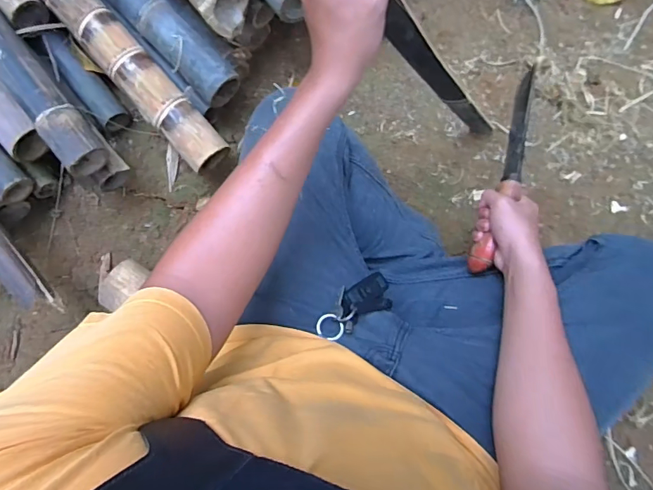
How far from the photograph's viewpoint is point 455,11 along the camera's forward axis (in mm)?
870

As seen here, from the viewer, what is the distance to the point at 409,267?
0.71m

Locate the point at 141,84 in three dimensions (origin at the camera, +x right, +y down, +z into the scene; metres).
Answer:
(-0.327, -0.283, 0.754)

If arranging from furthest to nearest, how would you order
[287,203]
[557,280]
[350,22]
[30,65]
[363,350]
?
[30,65]
[557,280]
[363,350]
[287,203]
[350,22]

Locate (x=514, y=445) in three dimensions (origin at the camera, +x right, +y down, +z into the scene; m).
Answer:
(0.186, 0.201, 0.477)

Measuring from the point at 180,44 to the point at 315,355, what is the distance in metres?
0.59

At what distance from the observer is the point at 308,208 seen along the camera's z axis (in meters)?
0.60

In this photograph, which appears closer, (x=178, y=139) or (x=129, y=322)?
(x=129, y=322)

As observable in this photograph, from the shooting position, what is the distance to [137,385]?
28.4cm

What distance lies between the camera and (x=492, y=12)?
2.891ft

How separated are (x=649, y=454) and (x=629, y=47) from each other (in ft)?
2.36

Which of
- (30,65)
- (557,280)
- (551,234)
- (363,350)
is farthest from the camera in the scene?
(551,234)

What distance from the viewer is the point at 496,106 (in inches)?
34.01

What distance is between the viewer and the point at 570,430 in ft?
1.49

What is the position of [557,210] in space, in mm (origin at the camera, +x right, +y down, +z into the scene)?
(407, -62, 847)

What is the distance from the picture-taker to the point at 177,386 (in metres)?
0.32

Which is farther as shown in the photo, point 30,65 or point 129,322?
point 30,65

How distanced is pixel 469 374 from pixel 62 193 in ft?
2.66

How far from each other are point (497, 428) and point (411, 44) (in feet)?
1.39

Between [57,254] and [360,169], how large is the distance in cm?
62.7

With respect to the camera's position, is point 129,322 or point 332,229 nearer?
point 129,322

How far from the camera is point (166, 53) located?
0.77 m
